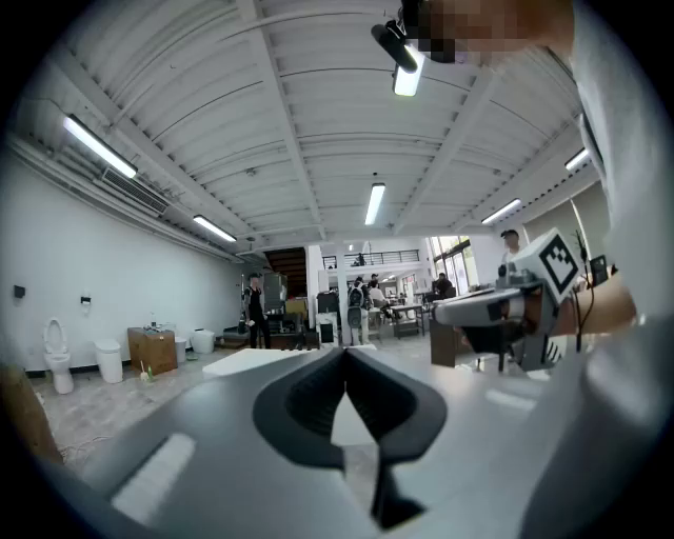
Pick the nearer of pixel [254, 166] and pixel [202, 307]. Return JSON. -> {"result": "pixel [254, 166]"}
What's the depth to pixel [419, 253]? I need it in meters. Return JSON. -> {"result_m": 5.46}
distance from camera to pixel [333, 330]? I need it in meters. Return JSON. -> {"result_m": 3.33}
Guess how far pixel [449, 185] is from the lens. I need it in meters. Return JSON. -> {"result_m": 2.44}
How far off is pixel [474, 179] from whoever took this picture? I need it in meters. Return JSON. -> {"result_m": 2.17}
